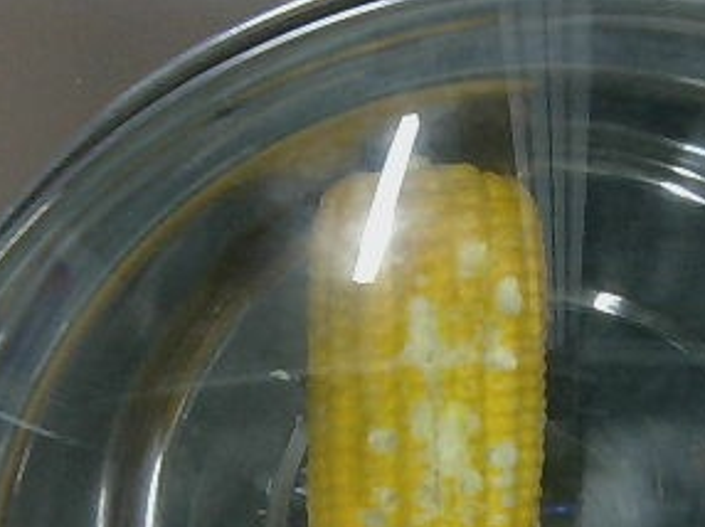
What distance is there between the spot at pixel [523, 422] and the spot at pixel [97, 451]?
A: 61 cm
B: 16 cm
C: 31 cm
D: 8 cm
D: 8 cm

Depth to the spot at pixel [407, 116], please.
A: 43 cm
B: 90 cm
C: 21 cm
C: 21 cm

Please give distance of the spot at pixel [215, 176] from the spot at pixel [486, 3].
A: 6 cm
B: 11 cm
A: 6 cm

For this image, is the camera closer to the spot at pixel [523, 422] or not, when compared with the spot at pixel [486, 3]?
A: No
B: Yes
A: No

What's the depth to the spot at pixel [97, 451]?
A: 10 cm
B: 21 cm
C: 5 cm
B: 21 cm

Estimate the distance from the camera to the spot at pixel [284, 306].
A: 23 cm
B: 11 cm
A: 23 cm

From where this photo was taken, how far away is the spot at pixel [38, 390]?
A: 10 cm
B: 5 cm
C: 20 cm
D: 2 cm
C: 20 cm

